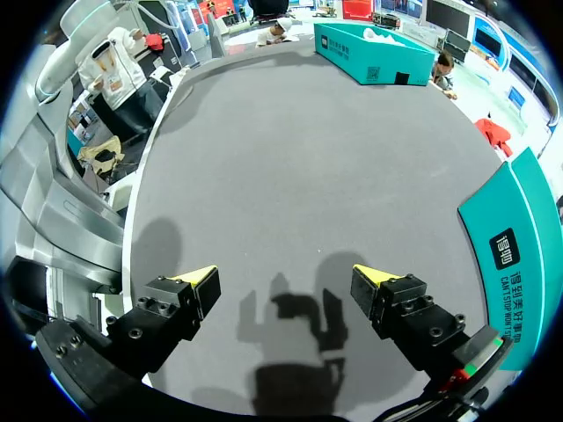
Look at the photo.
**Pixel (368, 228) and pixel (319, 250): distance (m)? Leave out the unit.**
0.075

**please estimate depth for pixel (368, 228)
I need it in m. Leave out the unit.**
0.240

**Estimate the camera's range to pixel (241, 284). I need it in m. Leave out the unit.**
0.228

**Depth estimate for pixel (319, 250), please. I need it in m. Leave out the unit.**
0.237

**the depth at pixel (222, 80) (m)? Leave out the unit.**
0.539

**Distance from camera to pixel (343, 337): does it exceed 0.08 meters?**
Yep.

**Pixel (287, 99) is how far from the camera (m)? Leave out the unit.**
0.406

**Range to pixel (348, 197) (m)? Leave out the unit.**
0.266

